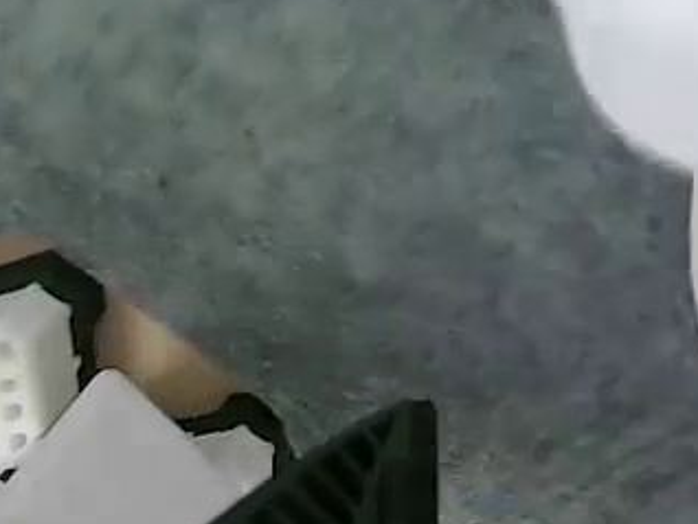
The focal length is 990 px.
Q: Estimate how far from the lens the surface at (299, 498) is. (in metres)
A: 0.109 meters
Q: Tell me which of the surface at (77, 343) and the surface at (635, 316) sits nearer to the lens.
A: the surface at (635, 316)
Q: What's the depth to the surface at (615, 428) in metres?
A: 0.208 meters
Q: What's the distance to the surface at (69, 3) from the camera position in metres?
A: 0.195 meters
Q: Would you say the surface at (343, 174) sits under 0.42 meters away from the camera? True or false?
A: true
